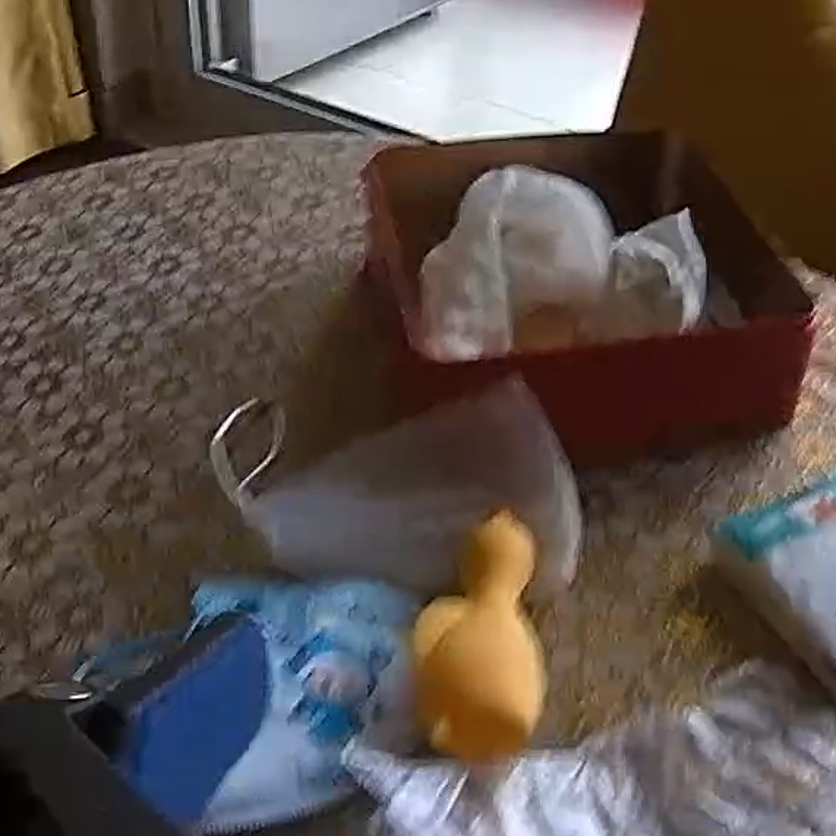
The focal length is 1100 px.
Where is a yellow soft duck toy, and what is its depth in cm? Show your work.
Pixel: (483, 652)
Edges: (407, 643), (535, 634)
Apparent span = √((535 - 407)² + (643 - 634)²) = 128 px
True span ≈ 4.4 cm
Distance = focal length · true span / apparent span = 1100 · 4.4 / 128 = 37.8 cm
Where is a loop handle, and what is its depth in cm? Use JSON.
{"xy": [224, 466], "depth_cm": 45.7}
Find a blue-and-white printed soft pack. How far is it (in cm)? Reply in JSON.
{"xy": [315, 681], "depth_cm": 36.3}
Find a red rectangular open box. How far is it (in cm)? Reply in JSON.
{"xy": [652, 381], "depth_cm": 46.1}
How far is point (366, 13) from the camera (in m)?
2.03
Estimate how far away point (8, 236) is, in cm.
58.6
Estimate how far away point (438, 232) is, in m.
0.58
